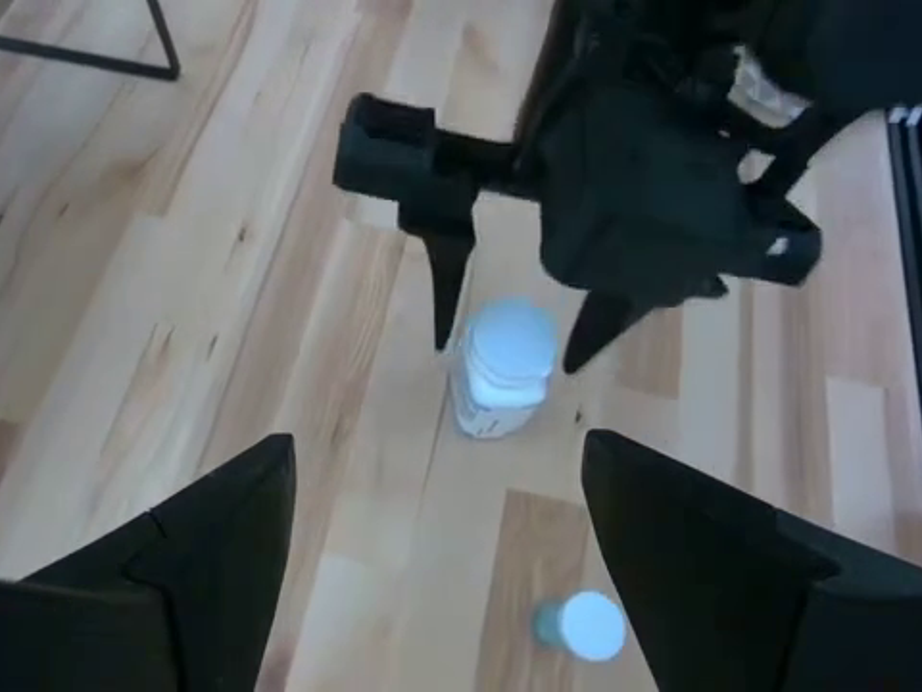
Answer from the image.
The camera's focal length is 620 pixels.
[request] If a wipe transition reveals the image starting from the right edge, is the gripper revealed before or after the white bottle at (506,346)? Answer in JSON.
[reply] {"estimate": "after"}
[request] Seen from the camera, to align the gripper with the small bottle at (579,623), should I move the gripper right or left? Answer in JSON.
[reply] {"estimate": "right"}
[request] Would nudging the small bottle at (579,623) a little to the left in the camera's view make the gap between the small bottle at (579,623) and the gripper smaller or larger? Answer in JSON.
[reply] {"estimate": "smaller"}
